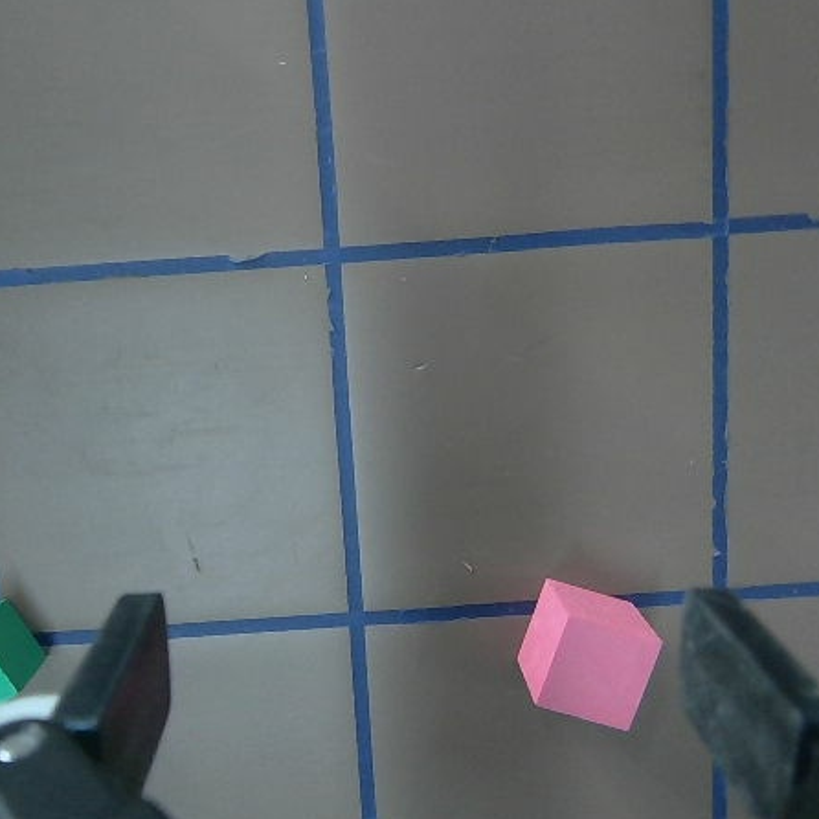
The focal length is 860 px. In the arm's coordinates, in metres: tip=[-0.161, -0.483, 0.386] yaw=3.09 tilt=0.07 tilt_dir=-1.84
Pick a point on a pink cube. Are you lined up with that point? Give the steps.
Pink cube: pixel (590, 650)
Spot straight below the gripper: (385, 379)
Offset right in the picture ≈ 0.115 m
Offset up in the picture ≈ -0.154 m
Picture right, in the arm's axes = (cos(yaw), sin(yaw)) = (cos(3.09), sin(3.09)) = (-0.999, 0.052)
Picture up, in the arm's axes = (-sin(yaw), cos(yaw)) = (-0.052, -0.999)
Move = offset right · picture right + offset up · picture up = 0.115 · (-0.999, 0.052) + (-0.154) · (-0.052, -0.999) = (-0.107, 0.160) m
Goal = tip + move = (-0.161, -0.483) + (-0.107, 0.160) = (-0.268, -0.323) m
Distance to move = √((-0.107)² + 0.160²) = 0.192 m
Lined up (within 0.02 m)? 0.192 ≥ 0.02, so no
